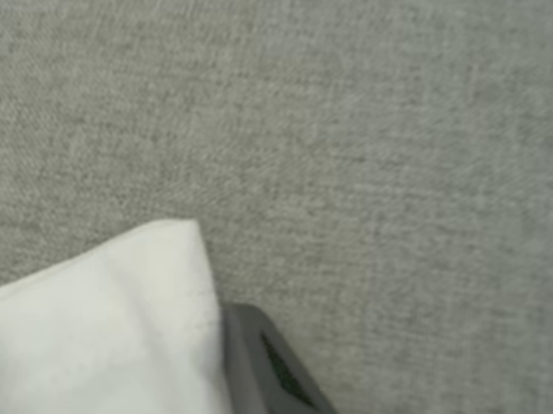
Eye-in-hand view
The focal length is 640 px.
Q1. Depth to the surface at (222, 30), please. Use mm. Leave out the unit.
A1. 129

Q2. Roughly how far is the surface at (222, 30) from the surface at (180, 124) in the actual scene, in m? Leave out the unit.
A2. 0.022

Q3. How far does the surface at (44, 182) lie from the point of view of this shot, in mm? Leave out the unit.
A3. 110

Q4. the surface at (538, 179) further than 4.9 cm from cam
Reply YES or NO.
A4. YES

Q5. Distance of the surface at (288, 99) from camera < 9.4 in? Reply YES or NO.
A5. YES

